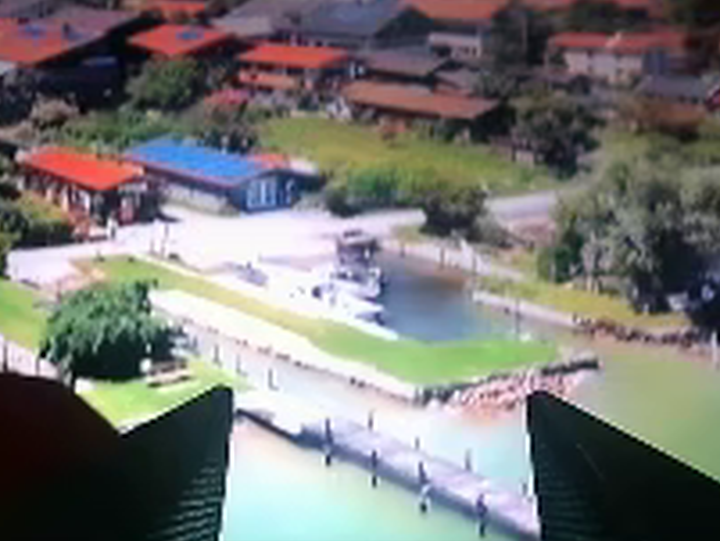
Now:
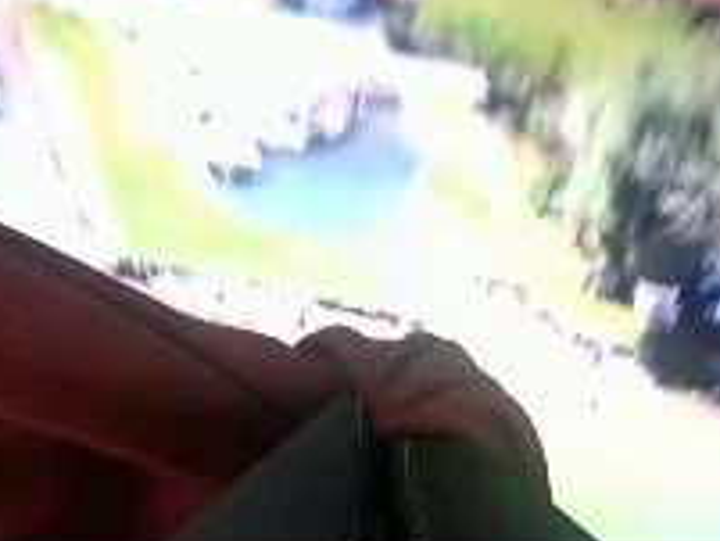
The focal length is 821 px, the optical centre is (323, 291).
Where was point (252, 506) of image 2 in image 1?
on the gripper
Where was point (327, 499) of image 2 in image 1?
on the gripper
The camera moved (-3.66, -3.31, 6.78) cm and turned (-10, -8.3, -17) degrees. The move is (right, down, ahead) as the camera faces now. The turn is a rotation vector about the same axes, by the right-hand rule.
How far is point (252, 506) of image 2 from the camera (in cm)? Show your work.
Match in image 1: it moves with the camera, so can't triangulate
Depth: about 11.2 cm
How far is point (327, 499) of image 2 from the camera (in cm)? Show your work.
Match in image 1: it moves with the camera, so can't triangulate
Depth: about 11.7 cm
